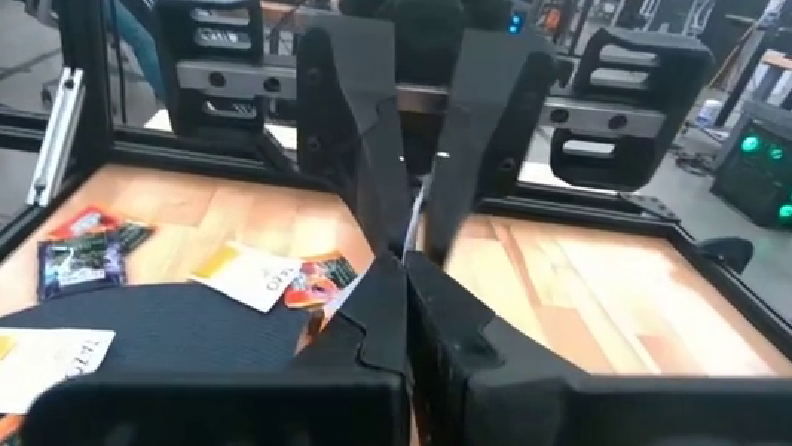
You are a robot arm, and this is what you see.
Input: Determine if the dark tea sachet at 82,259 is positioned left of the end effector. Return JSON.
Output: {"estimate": true}
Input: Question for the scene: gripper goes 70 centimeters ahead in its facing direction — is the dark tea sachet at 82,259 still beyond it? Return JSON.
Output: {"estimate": false}
